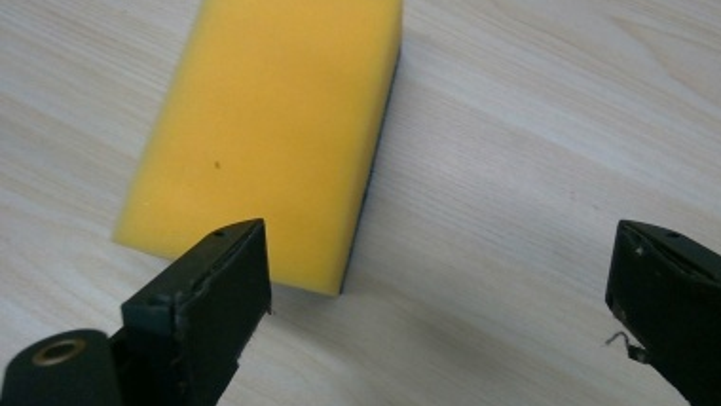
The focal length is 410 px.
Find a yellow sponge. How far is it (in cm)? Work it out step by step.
Pixel: (260, 148)
Edge pixels: (170, 96), (374, 147)
Apparent size = √((374 − 170)² + (147 − 96)²) = 210 px
True size ≈ 6.9 cm
Distance = focal length × true size / apparent size = 410 × 6.9 / 210 = 13.5 cm
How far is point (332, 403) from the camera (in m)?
0.145
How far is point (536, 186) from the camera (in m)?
0.166
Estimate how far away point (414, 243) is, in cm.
16.0
